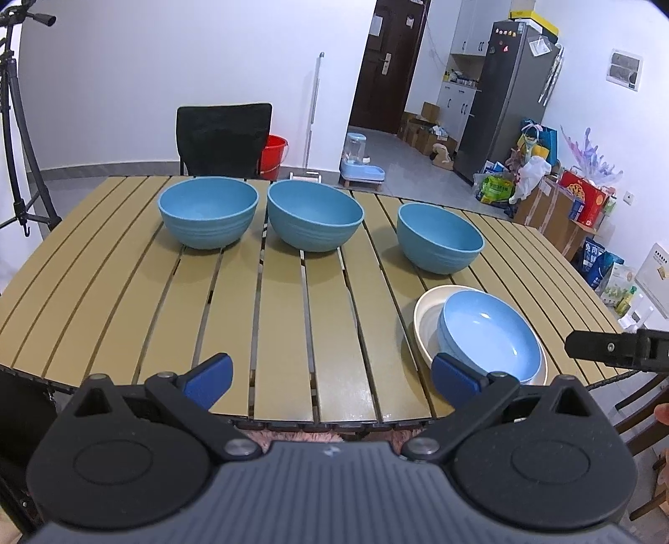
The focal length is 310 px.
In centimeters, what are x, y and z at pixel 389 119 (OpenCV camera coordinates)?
(75.7, -221.2, 386.6)

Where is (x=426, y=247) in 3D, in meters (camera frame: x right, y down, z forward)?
(0.129, -0.046, 0.424)

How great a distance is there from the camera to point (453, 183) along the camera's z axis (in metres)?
2.691

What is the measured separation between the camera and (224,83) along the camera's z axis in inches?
58.07

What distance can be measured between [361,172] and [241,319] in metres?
1.804

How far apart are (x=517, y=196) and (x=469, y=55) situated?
236.1 centimetres

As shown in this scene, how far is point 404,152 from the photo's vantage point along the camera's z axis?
3266 millimetres

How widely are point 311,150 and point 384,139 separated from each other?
2.155 metres

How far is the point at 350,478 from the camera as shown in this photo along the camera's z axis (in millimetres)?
49

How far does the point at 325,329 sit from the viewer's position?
354 mm

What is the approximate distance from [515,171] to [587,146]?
755mm

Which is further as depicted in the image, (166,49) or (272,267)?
(166,49)

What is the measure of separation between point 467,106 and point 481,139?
888mm

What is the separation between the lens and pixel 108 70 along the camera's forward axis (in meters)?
1.221

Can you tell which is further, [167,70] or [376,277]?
[167,70]

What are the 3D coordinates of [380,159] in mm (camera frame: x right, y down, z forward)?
(444, -1148, 2807)

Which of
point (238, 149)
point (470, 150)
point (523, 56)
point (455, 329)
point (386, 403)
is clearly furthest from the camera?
point (470, 150)

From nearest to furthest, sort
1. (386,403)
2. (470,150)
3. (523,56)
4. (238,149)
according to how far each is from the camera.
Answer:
(386,403) < (238,149) < (523,56) < (470,150)

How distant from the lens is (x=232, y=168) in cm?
107.9

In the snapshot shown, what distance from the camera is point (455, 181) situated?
2.797 m

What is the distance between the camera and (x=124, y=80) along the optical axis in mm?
1297

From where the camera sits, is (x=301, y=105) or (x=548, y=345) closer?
(x=548, y=345)

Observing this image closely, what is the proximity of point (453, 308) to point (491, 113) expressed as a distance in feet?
9.413
